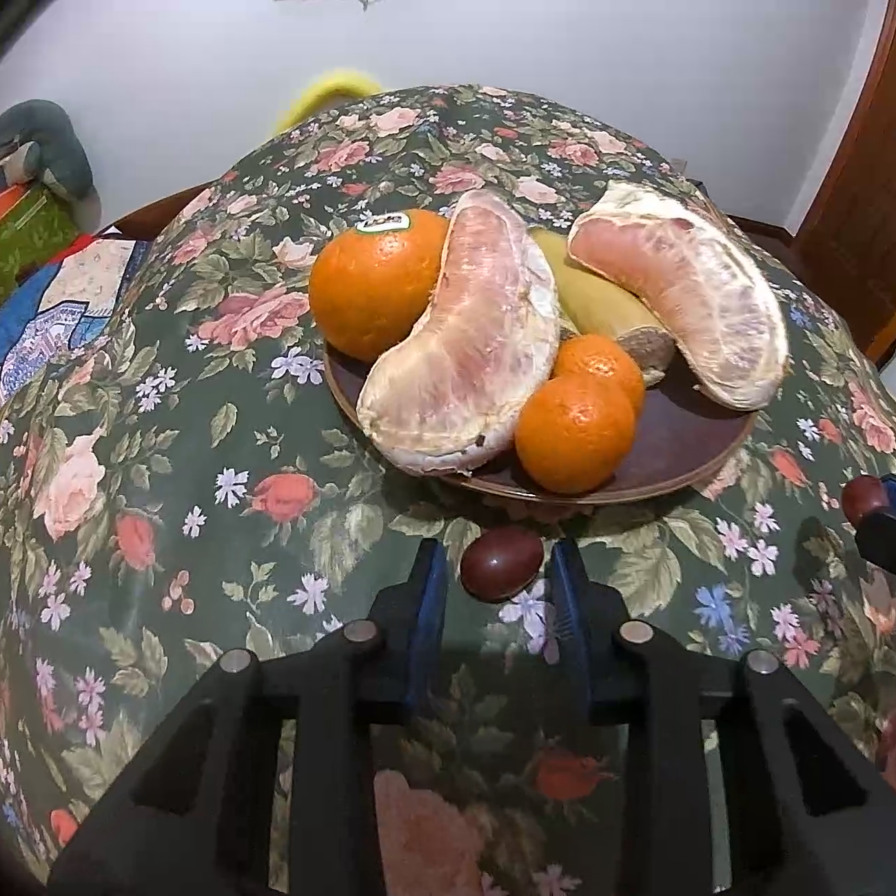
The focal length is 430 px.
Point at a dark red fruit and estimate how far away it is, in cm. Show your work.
Location: (500, 562)
Opposite edges: (468, 593), (535, 532)
Apparent span = √((535 − 468)² + (593 − 532)²) = 91 px
Real span ≈ 2.7 cm
Depth = focal length × real span ÷ apparent span = 430 × 2.7 ÷ 91 = 12.8 cm
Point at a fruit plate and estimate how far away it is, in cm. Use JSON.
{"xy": [678, 442], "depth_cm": 14.4}
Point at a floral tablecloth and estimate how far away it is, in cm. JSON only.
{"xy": [156, 442], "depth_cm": 12.6}
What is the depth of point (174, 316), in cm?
16.4
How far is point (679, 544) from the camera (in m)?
0.137
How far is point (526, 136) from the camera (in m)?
0.374
